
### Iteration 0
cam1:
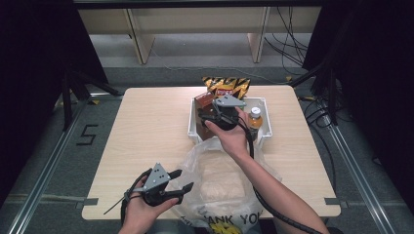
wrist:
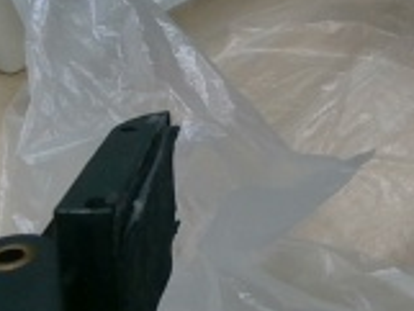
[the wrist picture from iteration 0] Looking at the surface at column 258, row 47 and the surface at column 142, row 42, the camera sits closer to the surface at column 142, row 42.

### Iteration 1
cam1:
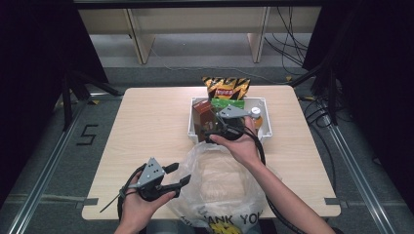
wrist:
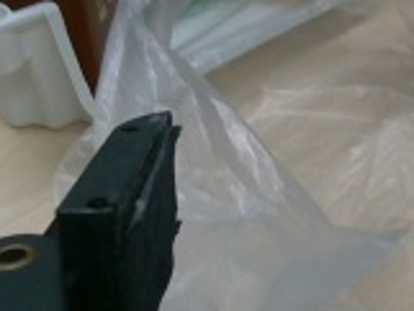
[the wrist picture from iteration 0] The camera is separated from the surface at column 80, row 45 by 5.9 inches.
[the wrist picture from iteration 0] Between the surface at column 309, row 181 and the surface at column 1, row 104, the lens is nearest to the surface at column 309, row 181.
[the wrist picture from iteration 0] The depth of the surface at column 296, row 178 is 5.6 inches.
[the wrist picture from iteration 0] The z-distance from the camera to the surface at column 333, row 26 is 11.9 inches.
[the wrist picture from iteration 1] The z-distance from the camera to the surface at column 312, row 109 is 12.2 inches.
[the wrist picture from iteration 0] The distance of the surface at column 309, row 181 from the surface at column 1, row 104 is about 7.1 inches.
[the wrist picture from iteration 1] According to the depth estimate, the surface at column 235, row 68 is 13.0 inches from the camera.
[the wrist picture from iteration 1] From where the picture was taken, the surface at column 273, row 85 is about 12.7 inches away.
